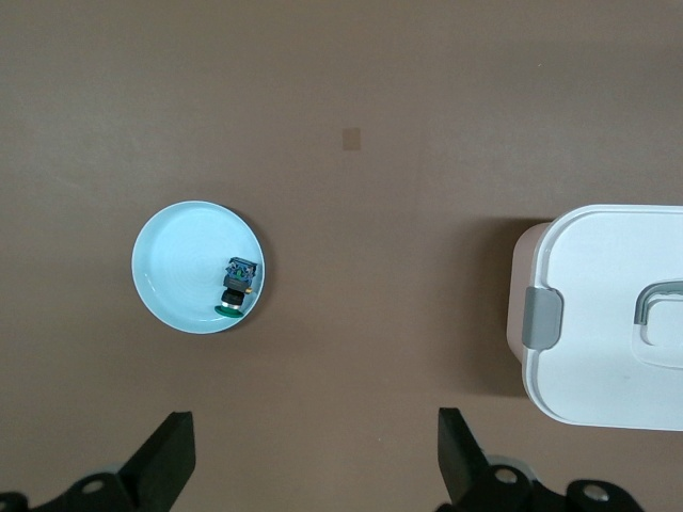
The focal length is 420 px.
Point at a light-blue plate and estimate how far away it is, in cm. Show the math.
Position in the image: (176, 282)
Opposite edges: (131, 267), (264, 267)
Apparent span = 264 - 131 = 133 px
Physical span: about 18.4 cm
Depth = focal length * physical span / apparent span = 420 * 18.4 / 133 = 58.1 cm
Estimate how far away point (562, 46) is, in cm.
53.7
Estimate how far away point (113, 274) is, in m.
0.59
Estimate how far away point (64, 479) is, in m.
0.63
